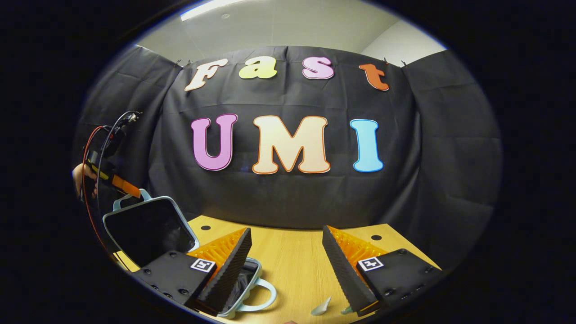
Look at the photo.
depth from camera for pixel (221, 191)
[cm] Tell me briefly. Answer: Pixel (221, 191) appears at a camera distance of 69.6 cm.
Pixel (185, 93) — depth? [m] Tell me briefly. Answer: Along the camera's viewing axis, pixel (185, 93) is 0.680 m out.
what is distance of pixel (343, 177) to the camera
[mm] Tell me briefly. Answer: Relative to the camera, pixel (343, 177) sits at a depth of 684 mm.
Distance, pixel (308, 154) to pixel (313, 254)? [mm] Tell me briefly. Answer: As the crow flies, pixel (308, 154) to pixel (313, 254) is 523 mm.
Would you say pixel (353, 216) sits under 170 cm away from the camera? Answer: Yes
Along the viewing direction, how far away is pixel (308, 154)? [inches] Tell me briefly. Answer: Pixel (308, 154) appears at a camera distance of 27.3 in.
